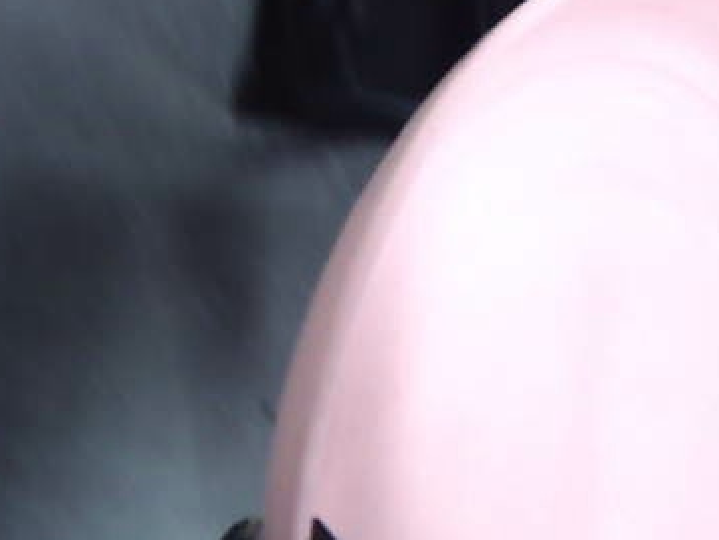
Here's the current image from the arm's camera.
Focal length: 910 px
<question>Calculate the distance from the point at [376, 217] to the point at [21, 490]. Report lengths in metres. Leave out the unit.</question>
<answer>0.213</answer>
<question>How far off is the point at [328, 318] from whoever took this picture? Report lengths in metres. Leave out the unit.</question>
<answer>0.108</answer>
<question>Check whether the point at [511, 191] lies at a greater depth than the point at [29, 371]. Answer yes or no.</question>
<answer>No.</answer>
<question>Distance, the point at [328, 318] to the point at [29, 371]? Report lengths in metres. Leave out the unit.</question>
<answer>0.212</answer>
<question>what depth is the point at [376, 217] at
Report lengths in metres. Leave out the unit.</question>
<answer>0.112</answer>
